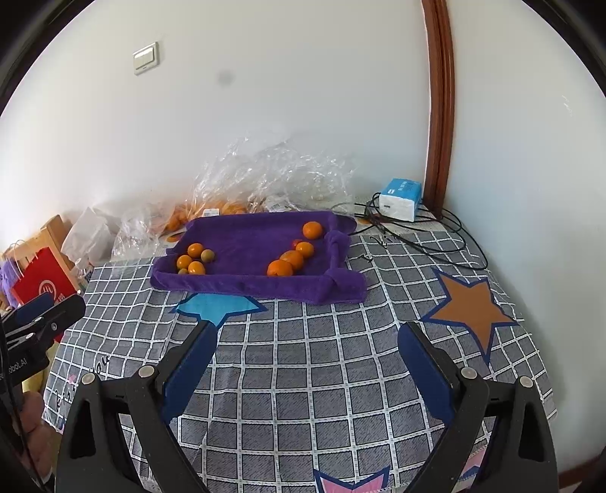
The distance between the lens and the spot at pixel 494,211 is 0.396 m.
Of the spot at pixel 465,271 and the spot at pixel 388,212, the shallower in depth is the spot at pixel 465,271.
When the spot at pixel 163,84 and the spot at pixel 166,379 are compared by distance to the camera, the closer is the spot at pixel 166,379.
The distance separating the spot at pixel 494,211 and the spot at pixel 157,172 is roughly 0.905 m.
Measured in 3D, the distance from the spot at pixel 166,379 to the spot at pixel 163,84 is 0.710 m.
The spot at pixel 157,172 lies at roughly 0.567 m from the camera.
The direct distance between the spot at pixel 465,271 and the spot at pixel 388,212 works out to 0.233 m.
